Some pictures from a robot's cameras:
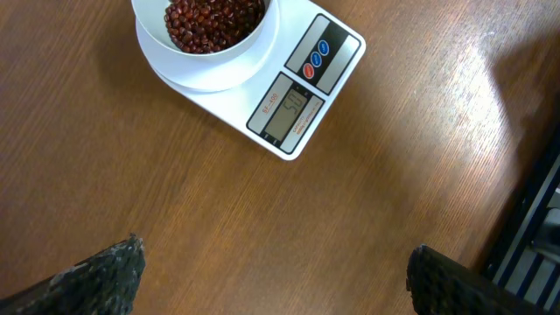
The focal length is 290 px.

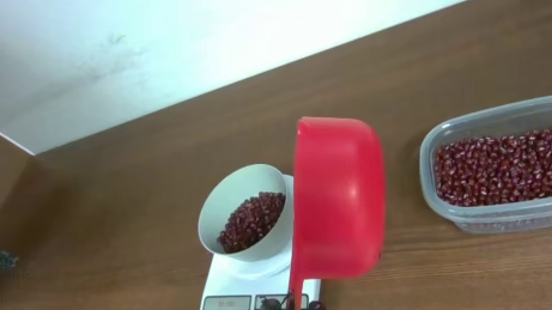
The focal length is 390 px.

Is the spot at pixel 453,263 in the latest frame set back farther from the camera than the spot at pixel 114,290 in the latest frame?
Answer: No.
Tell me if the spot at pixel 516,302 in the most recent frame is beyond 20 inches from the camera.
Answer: No.
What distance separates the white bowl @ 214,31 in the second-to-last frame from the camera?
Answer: Approximately 10.5 inches.
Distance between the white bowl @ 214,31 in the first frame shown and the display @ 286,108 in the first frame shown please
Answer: Approximately 4.0 inches.
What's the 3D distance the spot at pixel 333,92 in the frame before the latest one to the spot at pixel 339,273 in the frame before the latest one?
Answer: Approximately 7.5 inches.
